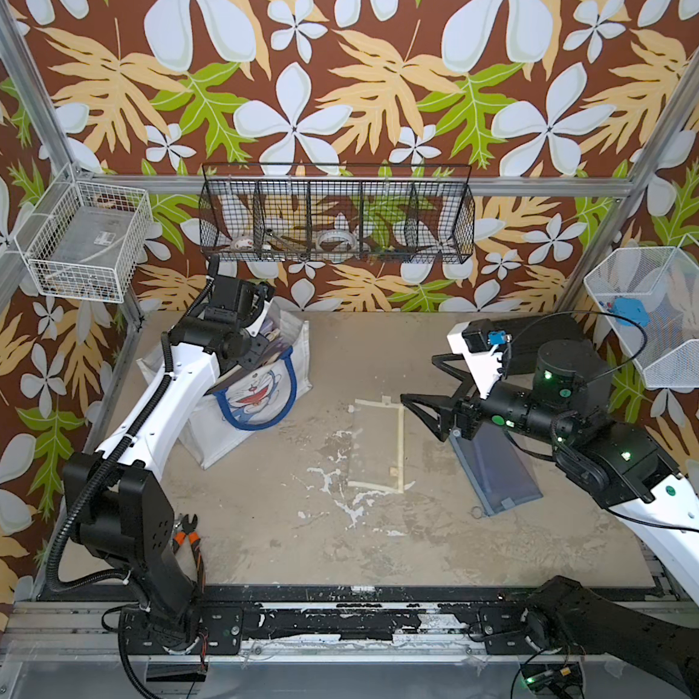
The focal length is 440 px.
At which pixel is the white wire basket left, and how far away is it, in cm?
(89, 235), 88.1 cm
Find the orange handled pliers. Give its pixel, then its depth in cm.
(188, 524), 87.2 cm
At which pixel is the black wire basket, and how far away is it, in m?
(259, 211), 0.986 m
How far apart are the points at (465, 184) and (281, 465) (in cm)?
71.4
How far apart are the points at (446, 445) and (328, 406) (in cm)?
28.2
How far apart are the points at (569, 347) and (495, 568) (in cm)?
53.4
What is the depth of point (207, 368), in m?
0.57
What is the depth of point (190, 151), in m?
0.91
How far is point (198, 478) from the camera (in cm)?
93.9
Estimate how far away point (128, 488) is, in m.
0.44
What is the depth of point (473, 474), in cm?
93.3
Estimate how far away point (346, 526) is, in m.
0.87
